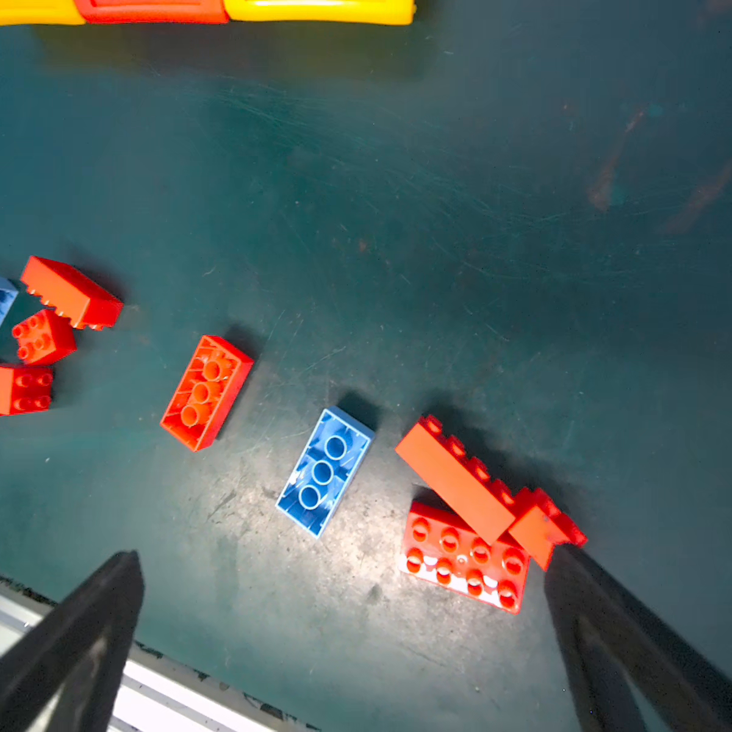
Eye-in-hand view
Prompt: Scanning the image column by column from right to left, which do you reach first, the blue brick seen at [340, 438] or the red lego seen at [218, 367]?
1. the red lego
2. the blue brick
Response: 2. the blue brick

Prompt: If the camera were centred on the blue brick seen at [340, 438] and should pan to centre the red lego seen at [218, 367], which pan direction would be an error, left or right?
1. left
2. right
Response: 2. right

